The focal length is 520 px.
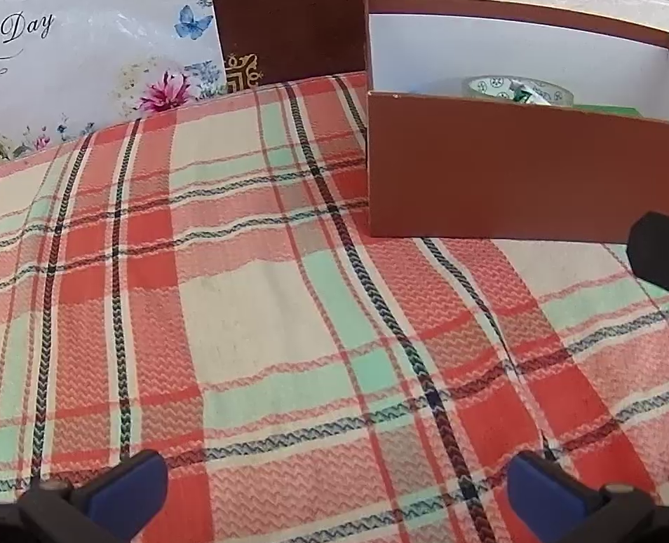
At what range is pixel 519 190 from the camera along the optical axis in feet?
0.986

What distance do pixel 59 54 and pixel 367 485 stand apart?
0.475 meters

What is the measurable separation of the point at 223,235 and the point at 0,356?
16.6 cm

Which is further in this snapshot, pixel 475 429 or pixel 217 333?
pixel 217 333

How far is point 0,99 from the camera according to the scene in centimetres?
43.6

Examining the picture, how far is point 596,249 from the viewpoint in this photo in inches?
12.75

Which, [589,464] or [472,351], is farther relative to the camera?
[472,351]

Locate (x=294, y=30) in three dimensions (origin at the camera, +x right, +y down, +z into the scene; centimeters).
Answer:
(-4.0, -24.8, 49.5)

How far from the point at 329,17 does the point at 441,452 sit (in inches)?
17.40

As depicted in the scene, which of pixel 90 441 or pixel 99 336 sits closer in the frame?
pixel 90 441

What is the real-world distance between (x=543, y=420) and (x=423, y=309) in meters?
0.091

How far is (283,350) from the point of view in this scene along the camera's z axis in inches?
10.69

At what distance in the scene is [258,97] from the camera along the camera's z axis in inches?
19.00

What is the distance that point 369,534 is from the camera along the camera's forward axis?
196mm

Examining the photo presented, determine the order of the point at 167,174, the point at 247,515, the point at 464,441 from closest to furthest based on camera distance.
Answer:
the point at 247,515, the point at 464,441, the point at 167,174

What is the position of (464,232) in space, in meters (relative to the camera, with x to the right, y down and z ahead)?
(0.084, -0.026, 0.332)

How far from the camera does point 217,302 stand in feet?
0.982

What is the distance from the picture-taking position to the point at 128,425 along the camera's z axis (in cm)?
23.8

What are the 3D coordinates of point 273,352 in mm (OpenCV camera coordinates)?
(-32, 42, 271)

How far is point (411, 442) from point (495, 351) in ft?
0.226

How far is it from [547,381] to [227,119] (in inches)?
13.78

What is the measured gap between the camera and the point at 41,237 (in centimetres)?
34.9

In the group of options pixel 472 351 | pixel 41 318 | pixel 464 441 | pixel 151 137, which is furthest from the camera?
pixel 151 137
